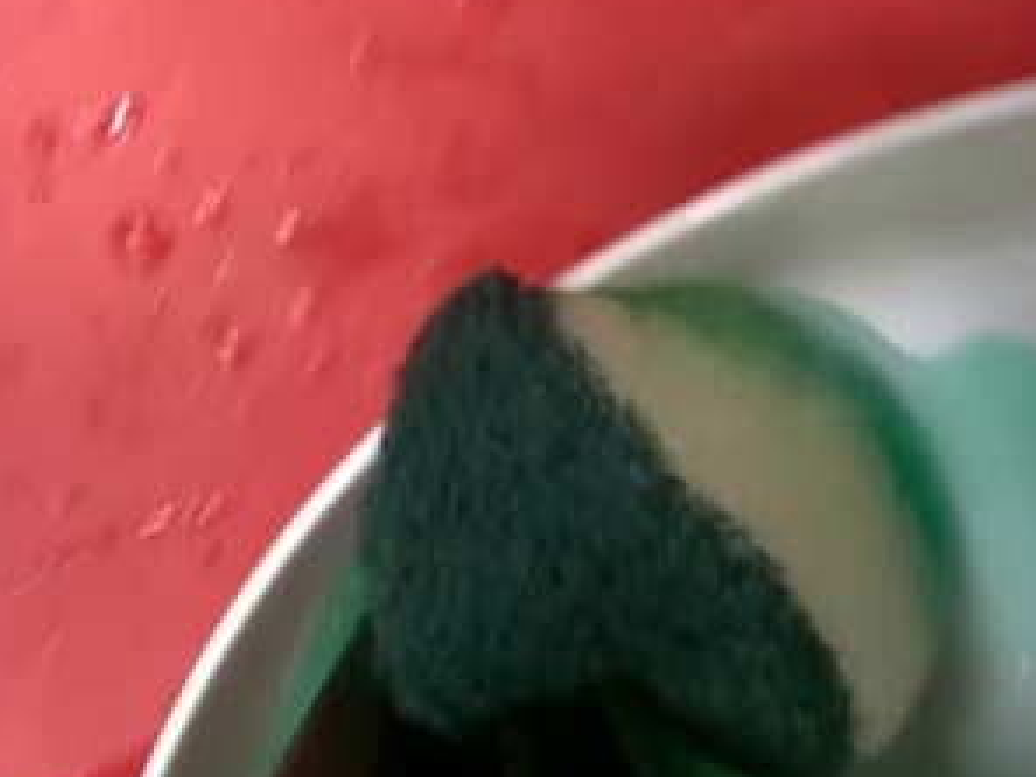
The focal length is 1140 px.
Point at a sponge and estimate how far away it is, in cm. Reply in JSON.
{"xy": [645, 530], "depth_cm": 8.4}
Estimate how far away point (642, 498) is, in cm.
8.4
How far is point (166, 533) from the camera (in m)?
0.111
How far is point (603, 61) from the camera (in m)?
0.102
